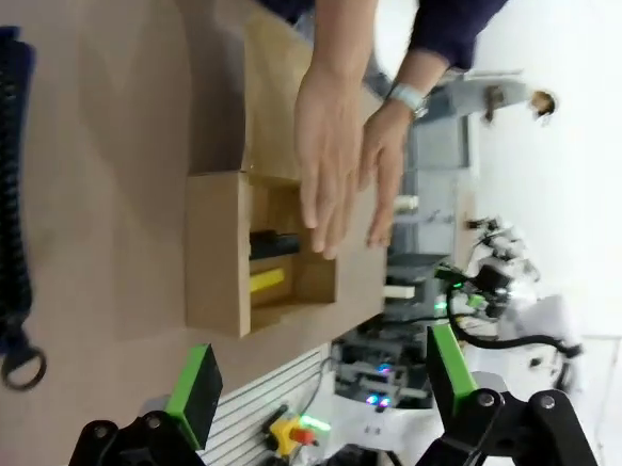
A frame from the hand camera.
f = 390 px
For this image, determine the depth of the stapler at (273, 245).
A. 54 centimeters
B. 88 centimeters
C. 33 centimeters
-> A. 54 centimeters
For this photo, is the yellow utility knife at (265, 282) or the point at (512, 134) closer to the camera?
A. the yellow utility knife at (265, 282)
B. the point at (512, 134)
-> A. the yellow utility knife at (265, 282)
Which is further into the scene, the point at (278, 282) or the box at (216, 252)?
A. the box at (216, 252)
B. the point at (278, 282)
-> B. the point at (278, 282)
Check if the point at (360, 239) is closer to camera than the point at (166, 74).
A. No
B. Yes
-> A. No
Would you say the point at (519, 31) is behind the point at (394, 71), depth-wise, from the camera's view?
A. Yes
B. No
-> A. Yes
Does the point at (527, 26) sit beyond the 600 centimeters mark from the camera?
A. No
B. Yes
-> A. No
